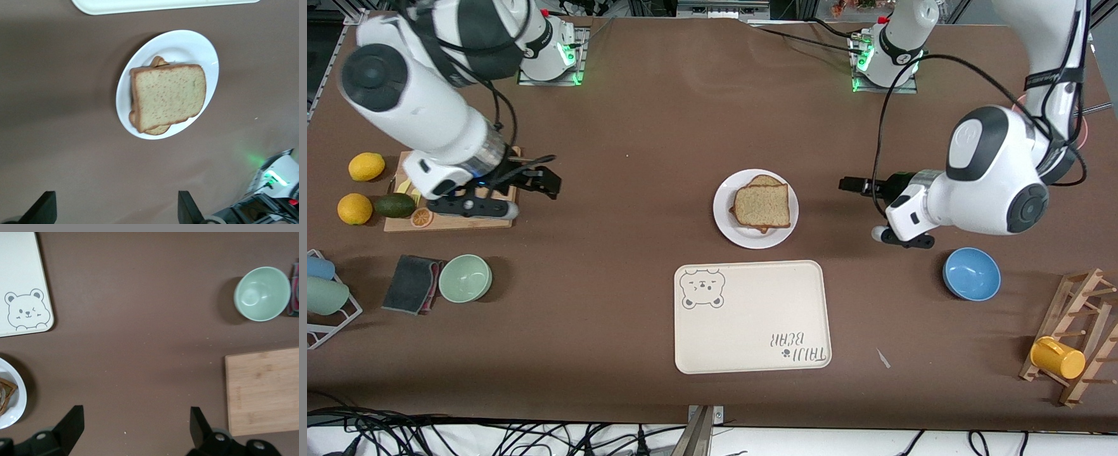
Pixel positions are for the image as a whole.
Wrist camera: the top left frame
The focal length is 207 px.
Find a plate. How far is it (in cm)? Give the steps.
Position in the image: (196, 41)
Opposite edges: (129, 132), (205, 37)
Size in pixels = √((205 - 129)² + (132 - 37)²) = 122 px
Actual size ≈ 22.1 cm
Distance from the camera = focal length · actual size / size in pixels = 207 · 22.1 / 122 = 37.5 cm
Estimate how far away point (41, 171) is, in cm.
40.0
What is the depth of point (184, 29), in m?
0.37
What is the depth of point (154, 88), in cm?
35.0
